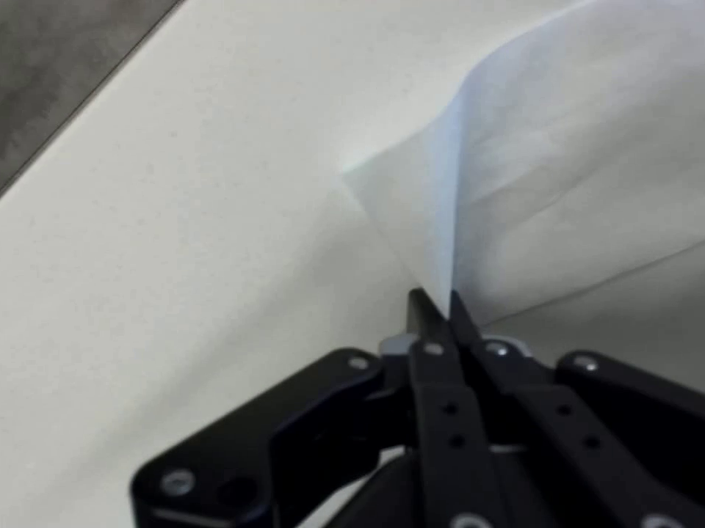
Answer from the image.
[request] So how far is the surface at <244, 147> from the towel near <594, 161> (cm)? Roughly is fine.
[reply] 10
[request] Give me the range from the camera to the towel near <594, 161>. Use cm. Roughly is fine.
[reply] 16
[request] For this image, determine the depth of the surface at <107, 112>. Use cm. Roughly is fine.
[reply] 15
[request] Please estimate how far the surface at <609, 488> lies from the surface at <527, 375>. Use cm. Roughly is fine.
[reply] 4
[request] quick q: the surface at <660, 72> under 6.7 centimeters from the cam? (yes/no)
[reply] no
